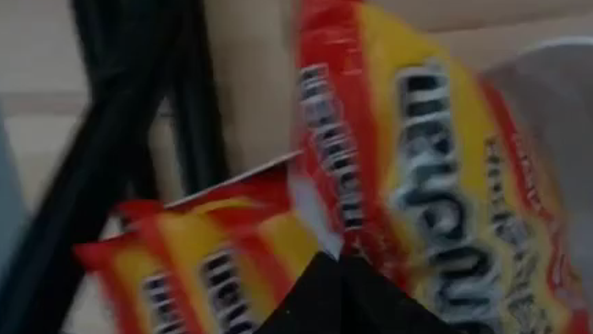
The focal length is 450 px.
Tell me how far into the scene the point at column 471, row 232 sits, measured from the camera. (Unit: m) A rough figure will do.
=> 0.11
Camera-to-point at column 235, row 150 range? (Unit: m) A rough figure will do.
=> 0.27
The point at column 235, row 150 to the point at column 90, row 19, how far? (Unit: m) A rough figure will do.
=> 0.12
